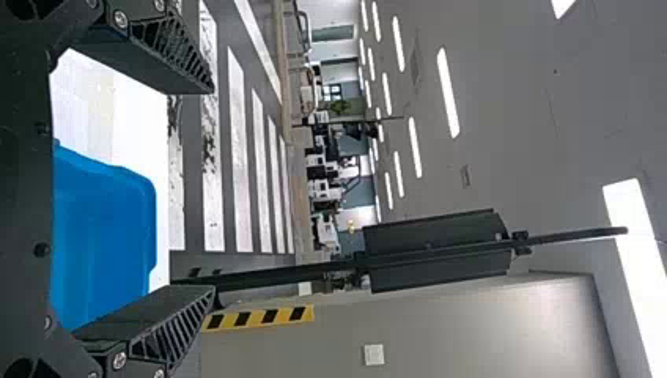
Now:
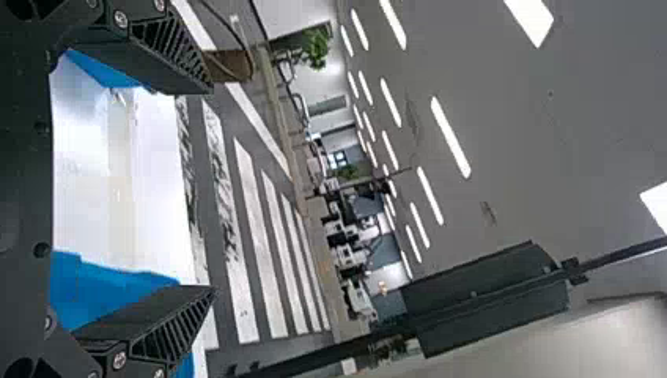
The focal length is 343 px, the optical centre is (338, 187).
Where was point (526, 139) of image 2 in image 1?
[519, 112]
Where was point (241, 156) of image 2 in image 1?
[233, 69]
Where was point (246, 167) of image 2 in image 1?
[236, 82]
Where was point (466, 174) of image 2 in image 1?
[454, 134]
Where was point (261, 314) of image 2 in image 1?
[230, 228]
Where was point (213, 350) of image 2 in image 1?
[178, 251]
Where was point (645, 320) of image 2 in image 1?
[572, 295]
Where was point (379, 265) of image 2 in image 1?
[353, 205]
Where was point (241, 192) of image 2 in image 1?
[227, 107]
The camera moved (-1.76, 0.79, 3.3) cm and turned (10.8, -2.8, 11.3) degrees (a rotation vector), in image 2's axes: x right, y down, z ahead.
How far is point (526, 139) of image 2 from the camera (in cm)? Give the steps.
Same point in image 1: (519, 112)
Lens distortion: small
With the camera's turn undone = (519, 112) rotated by (-10.8, 2.8, -11.3) degrees = (523, 141)
Parallax in x = 523 - 526 = -3 px, too small to triangulate
Depth by eye ≈ 305.8 cm
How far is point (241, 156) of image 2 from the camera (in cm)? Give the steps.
Same point in image 1: (233, 69)
Lens distortion: small
With the camera's turn undone = (233, 69) rotated by (-10.8, 2.8, -11.3) degrees = (241, 158)
Parallax in y = 158 - 156 = 2 px, too small to triangulate
Depth by eye ≈ 403.0 cm
